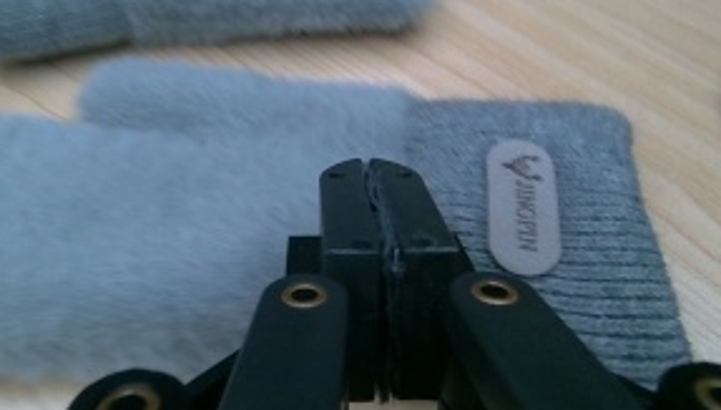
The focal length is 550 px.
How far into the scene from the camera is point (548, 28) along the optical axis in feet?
0.677

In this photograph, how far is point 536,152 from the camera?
139 mm

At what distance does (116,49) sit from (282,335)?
0.177m

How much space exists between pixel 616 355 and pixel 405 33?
0.445ft

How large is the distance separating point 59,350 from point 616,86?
7.44 inches

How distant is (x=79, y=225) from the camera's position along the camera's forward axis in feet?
0.433

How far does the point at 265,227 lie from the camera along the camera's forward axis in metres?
0.118

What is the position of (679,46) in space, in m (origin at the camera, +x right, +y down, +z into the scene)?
(0.115, -0.057, 0.202)

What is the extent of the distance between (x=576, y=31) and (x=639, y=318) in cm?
12.4

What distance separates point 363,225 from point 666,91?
0.156 m

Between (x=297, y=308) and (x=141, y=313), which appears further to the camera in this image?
(x=141, y=313)

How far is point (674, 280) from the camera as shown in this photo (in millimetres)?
161

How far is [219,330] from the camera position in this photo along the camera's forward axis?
0.347 feet

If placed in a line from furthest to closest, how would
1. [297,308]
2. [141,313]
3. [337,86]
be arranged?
[337,86]
[141,313]
[297,308]

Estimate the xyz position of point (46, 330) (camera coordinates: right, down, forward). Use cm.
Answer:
(-7.3, 2.9, 12.4)

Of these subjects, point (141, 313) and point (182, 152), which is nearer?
point (141, 313)

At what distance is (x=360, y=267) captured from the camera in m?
0.077

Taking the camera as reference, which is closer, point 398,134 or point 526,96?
point 398,134

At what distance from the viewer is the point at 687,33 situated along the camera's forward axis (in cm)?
20.5

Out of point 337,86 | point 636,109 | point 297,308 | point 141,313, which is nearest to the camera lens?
point 297,308

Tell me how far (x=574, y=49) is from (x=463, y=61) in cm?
4.1

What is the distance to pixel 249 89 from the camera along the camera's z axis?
162 mm

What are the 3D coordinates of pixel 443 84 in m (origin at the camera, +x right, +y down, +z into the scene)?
(0.029, -0.043, 0.194)
